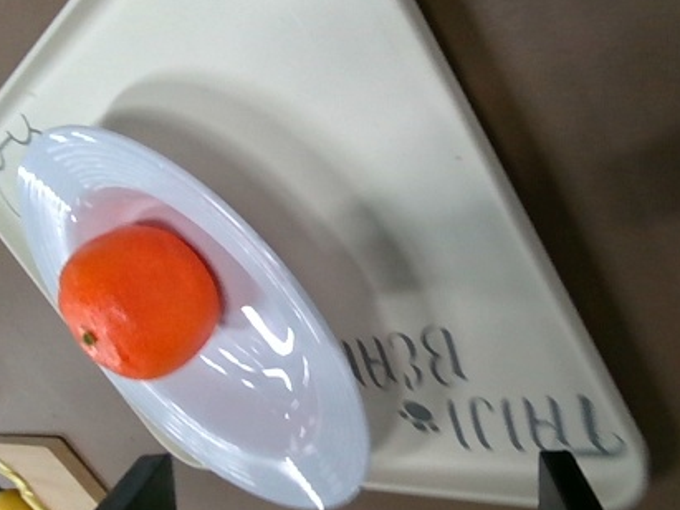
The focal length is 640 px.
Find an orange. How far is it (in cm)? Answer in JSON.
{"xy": [139, 302], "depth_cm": 26.9}
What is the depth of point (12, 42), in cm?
32.0
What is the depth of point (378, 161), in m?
0.222
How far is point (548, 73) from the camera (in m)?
0.178
